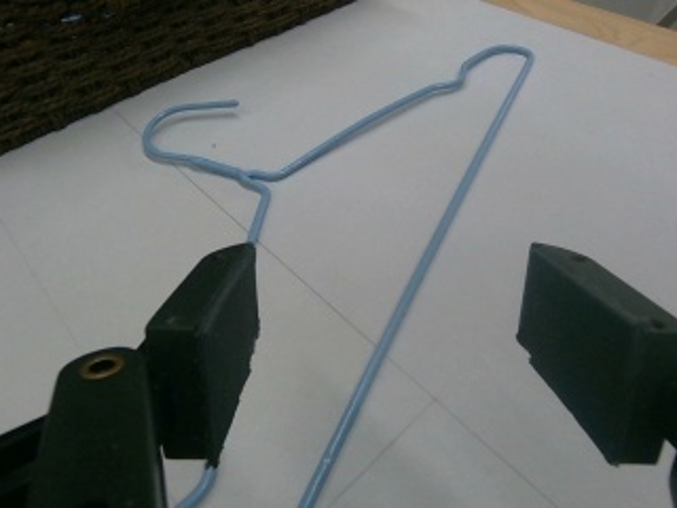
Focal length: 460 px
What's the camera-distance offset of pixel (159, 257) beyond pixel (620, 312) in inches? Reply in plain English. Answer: Measured from the camera, pixel (159, 257) sits behind pixel (620, 312) by 6.1 inches.
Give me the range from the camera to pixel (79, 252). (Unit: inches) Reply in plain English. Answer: Relative to the camera, pixel (79, 252) sits at a depth of 9.3 inches.
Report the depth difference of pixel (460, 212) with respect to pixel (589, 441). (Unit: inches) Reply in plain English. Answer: Behind pixel (589, 441), at a greater camera distance, sits pixel (460, 212), by 2.9 inches.
